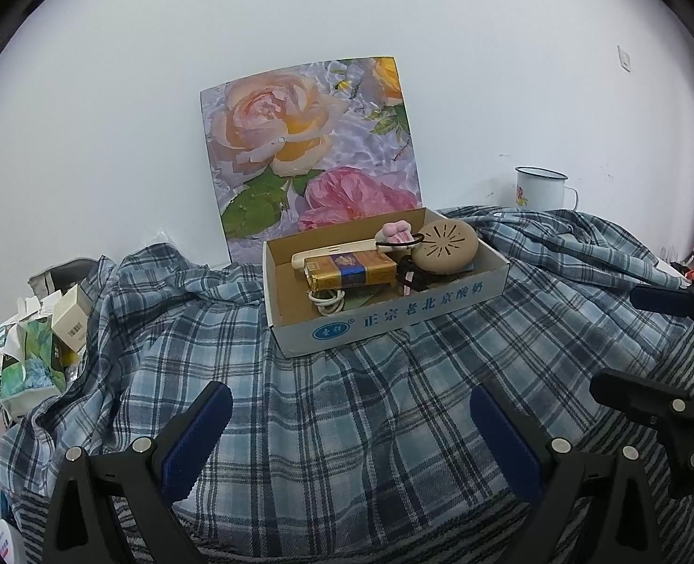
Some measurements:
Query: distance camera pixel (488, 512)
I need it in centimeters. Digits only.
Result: 10
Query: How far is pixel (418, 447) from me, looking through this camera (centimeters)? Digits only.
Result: 16
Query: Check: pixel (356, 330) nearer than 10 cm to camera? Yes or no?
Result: No
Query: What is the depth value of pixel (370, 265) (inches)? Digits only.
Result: 11
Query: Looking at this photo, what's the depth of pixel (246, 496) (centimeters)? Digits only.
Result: 14
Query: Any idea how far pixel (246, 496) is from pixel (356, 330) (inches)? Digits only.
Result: 6
